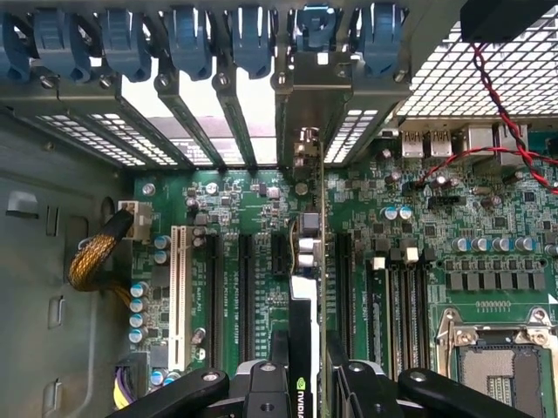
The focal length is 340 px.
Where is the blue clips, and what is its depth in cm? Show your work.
Position in the image: (188, 38)
Opposite edges: (170, 46), (208, 40)
Span in the image = √((208 - 170)² + (46 - 40)²) = 38 px
Actual span ≈ 1.2 cm
Distance from the camera = focal length · actual span / span in the image = 340 · 1.2 / 38 = 10.7 cm
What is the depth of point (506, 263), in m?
0.218
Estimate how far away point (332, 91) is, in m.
0.120
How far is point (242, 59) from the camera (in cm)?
11.0
